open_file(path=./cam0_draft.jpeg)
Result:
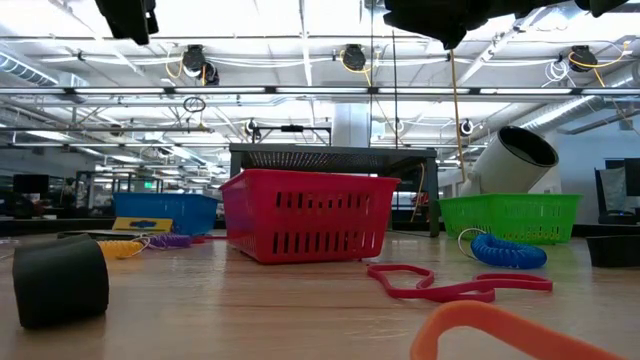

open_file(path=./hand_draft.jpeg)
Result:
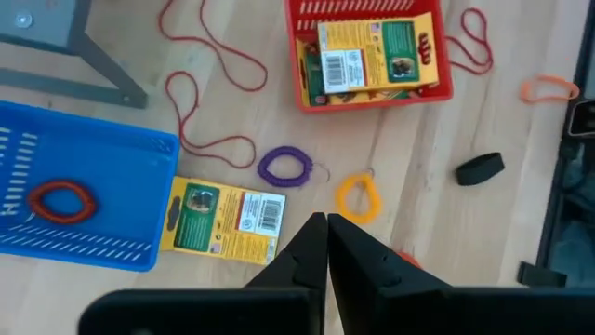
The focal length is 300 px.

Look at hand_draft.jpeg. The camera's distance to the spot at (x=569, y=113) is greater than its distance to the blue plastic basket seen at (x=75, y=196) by 8.1 centimetres.
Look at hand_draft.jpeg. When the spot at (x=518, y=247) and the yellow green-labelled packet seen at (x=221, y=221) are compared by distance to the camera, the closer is the yellow green-labelled packet seen at (x=221, y=221).
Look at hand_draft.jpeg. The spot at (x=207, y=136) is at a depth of 30.6 centimetres.
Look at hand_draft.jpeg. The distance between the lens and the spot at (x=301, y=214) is 31.5 centimetres.
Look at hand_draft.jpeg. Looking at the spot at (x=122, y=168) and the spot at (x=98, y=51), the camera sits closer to the spot at (x=98, y=51).
